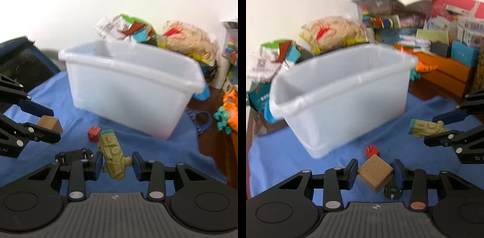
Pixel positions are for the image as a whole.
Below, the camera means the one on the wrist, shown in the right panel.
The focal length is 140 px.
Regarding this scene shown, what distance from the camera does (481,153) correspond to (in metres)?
0.096

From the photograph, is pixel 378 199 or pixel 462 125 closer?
pixel 378 199

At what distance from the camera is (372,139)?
0.932 feet

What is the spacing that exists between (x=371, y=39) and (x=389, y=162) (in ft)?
2.072

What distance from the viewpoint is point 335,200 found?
62 mm

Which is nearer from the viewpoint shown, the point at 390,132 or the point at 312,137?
the point at 312,137

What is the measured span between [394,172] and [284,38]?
0.687 meters

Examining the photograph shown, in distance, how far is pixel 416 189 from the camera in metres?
0.069

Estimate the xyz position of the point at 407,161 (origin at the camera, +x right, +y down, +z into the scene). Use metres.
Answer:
(0.075, 0.075, 0.241)

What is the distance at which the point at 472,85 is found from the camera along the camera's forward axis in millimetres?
345

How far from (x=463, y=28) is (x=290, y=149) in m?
0.578

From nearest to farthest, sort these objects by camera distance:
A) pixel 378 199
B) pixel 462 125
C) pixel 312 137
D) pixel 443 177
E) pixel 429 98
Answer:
pixel 443 177 → pixel 378 199 → pixel 312 137 → pixel 462 125 → pixel 429 98

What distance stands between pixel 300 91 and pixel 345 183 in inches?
11.44

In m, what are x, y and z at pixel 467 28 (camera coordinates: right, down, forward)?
(0.296, -0.281, 0.281)

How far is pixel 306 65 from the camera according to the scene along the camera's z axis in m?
0.299

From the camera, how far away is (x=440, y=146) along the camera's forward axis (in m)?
0.252

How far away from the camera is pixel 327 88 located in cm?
18.3
